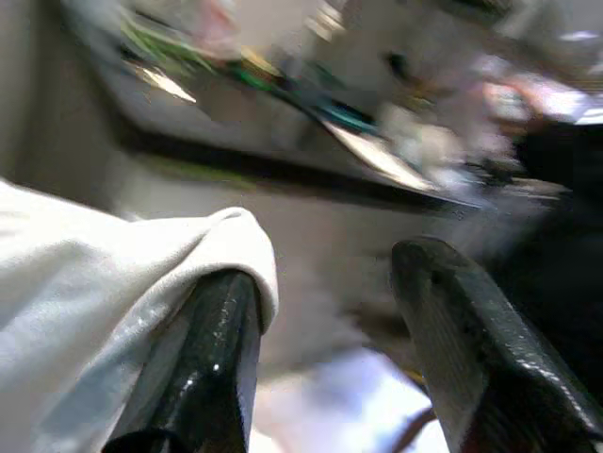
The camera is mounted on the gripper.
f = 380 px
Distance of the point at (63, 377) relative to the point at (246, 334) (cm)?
around 4.5 cm
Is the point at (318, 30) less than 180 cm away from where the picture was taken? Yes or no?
yes
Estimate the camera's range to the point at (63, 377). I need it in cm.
around 8.1 cm
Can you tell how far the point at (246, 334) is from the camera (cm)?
around 6.7 cm
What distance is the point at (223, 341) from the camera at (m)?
around 0.062 m
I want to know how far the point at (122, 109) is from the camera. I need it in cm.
around 45.4 cm
